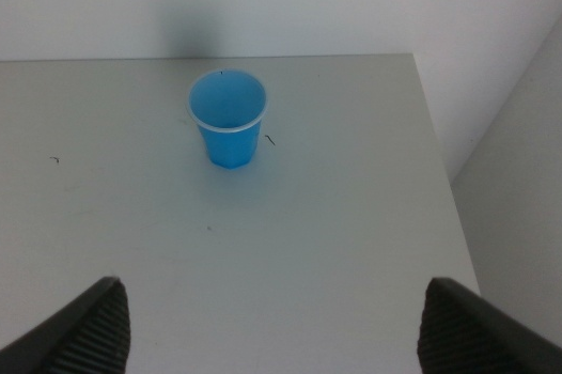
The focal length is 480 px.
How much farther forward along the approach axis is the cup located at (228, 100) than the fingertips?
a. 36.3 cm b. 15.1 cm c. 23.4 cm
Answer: a.
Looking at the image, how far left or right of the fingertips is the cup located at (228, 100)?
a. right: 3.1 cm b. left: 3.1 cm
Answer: b.
